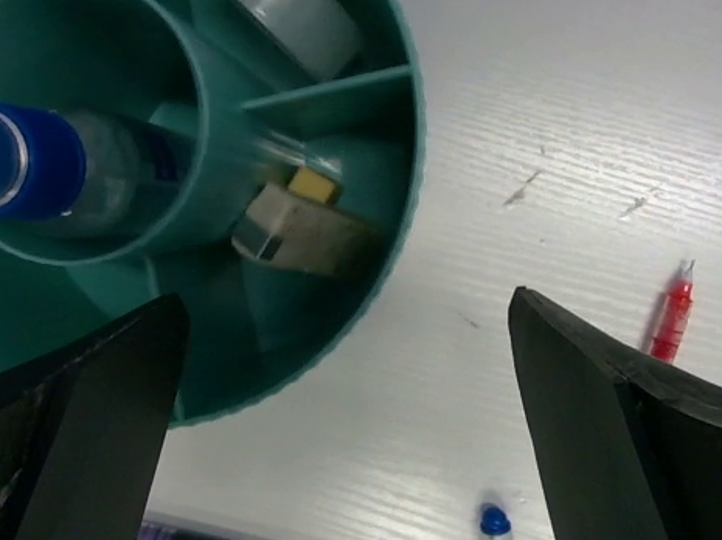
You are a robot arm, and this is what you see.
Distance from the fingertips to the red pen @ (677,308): 14 centimeters.
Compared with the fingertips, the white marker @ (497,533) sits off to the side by 5 centimeters right.
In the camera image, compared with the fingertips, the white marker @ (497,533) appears lower.
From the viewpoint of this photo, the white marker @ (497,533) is 23 centimeters away.
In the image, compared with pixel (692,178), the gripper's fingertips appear lower.
